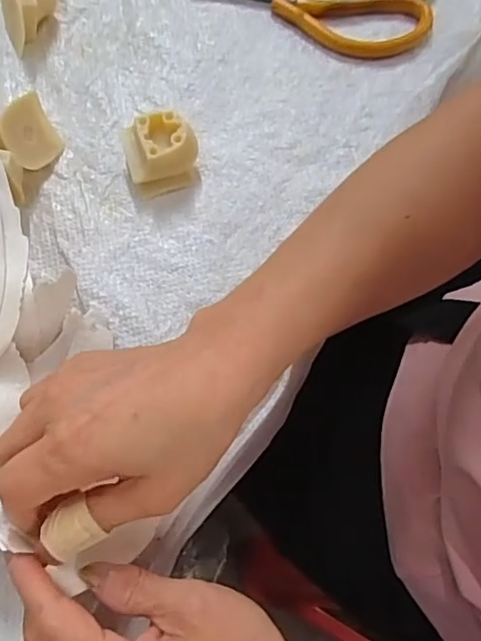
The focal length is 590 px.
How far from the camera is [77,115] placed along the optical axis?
409 millimetres

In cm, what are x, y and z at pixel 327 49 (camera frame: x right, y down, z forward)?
(6.0, -18.9, 44.0)

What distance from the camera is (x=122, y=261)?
366mm

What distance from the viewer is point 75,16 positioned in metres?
0.446

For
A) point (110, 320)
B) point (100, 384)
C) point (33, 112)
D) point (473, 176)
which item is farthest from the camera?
point (33, 112)

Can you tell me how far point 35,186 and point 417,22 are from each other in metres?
0.292

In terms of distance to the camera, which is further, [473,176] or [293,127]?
[293,127]

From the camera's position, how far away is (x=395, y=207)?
0.899 ft

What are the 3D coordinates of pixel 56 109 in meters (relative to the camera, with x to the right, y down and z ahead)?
(-0.127, -0.144, 0.410)

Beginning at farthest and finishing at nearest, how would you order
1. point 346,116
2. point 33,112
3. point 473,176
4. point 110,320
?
point 346,116
point 33,112
point 110,320
point 473,176

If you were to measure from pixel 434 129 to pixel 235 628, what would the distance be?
9.42 inches

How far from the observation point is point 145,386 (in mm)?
230

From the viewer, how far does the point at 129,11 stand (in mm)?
449

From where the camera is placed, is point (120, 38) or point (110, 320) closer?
point (110, 320)

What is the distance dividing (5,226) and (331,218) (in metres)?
0.160

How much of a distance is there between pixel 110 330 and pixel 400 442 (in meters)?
0.206

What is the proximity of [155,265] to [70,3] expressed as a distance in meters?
0.226

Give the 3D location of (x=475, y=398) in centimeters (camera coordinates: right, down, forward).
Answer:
(12.6, 4.3, 32.3)

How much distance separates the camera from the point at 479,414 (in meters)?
0.318

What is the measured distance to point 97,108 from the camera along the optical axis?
1.351 feet

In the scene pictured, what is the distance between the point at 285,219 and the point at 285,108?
0.088 meters

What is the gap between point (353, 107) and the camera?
421 mm
